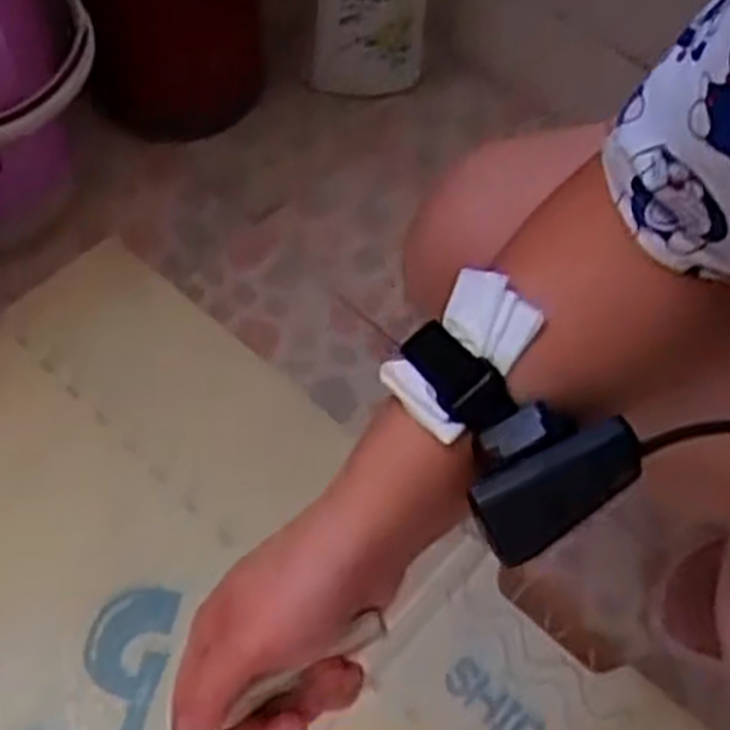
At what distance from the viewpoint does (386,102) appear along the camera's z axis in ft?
3.304

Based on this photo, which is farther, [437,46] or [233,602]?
[437,46]

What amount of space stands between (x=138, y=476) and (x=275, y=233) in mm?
269

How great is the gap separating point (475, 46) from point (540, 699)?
61.9cm

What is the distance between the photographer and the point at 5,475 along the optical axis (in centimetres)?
74.8

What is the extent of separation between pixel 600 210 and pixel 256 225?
50.0 centimetres

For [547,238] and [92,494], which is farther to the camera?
[92,494]

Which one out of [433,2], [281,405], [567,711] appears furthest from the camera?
[433,2]

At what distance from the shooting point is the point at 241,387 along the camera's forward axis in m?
0.830

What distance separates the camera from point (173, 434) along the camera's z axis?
78.7cm

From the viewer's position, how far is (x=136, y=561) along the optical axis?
0.727 metres

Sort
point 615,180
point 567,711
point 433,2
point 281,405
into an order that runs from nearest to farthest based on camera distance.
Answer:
point 615,180 → point 567,711 → point 281,405 → point 433,2

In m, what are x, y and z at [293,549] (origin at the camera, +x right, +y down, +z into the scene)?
(-0.029, 0.075, 0.428)

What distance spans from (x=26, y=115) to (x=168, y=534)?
30.7 cm

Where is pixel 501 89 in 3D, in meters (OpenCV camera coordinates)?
(0.140, -0.284, 1.072)

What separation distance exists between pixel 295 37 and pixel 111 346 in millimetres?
487

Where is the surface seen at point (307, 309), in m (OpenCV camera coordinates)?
(-0.049, -0.048, 0.883)

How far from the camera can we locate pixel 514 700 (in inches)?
27.63

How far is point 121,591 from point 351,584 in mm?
336

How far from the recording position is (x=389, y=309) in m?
0.870

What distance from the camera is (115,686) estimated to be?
26.94 inches

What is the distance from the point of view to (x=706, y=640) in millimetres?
744

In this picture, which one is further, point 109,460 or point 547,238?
point 109,460
